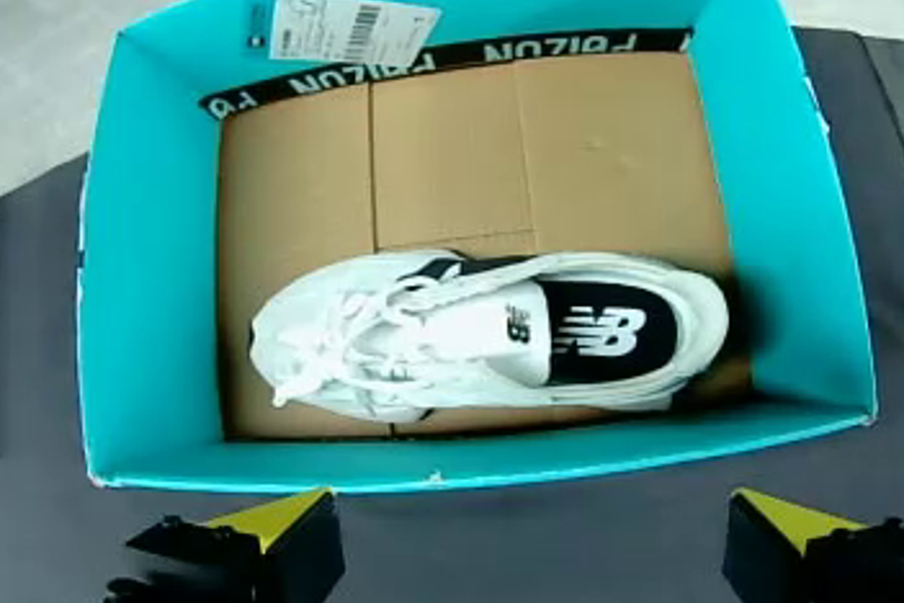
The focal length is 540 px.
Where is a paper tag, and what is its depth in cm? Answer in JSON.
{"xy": [318, 27], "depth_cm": 30.5}
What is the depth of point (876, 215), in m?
0.382
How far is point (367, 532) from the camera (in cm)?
35.4
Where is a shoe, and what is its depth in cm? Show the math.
Pixel: (390, 336)
Endpoints: (489, 261), (489, 405)
Size in pixels = 405 − 261 = 144 px
Physical size ≈ 7.7 cm
Distance from the camera = focal length × physical size ÷ size in pixels = 540 × 7.7 ÷ 144 = 28.9 cm
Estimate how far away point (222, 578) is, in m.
0.062
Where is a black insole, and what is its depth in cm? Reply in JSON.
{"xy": [614, 331], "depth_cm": 31.8}
